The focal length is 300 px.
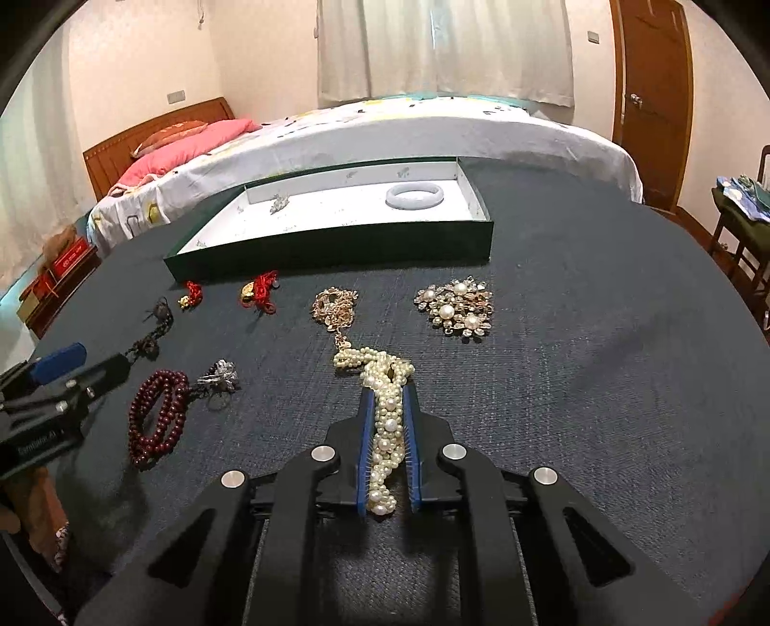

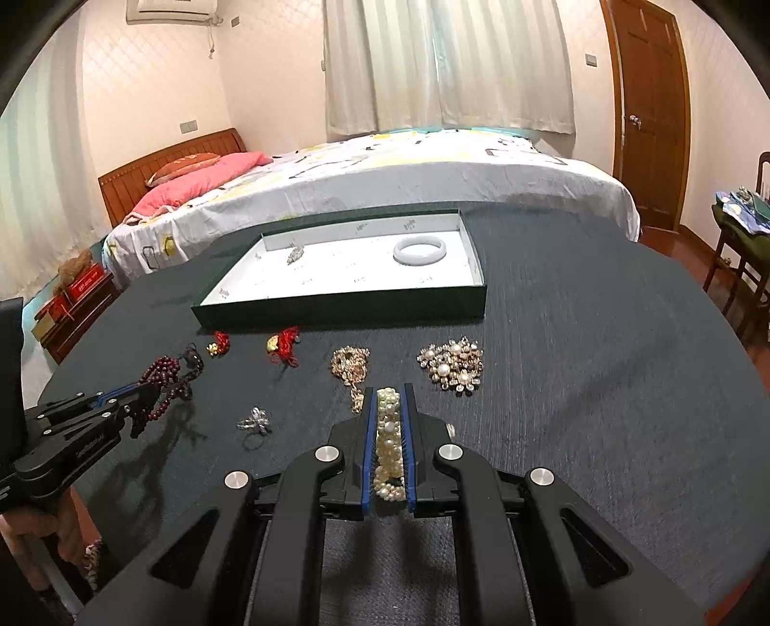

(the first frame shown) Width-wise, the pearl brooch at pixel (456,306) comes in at 42 millimetres.
